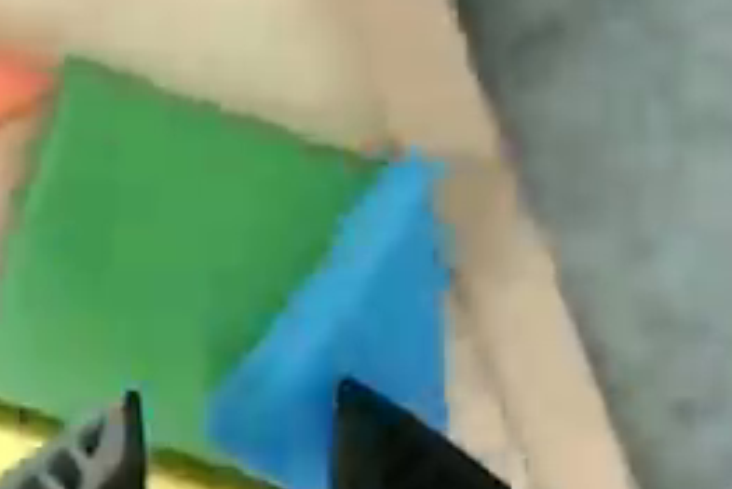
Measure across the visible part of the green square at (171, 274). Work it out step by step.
Real size ≈ 2.8 cm
Edges: (15, 223), (277, 310)
Apparent size = √((277 - 15)² + (310 - 223)²) = 276 px
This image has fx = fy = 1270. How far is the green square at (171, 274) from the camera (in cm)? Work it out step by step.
Distance from the camera = focal length × real size / apparent size = 1270 × 2.8 / 276 = 12.9 cm
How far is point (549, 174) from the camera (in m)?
0.135
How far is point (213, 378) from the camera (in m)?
0.135
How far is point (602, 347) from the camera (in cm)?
14.3
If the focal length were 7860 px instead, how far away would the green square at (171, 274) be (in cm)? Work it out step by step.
Distance from the camera = focal length × real size / apparent size = 7860 × 2.8 / 276 = 79.7 cm
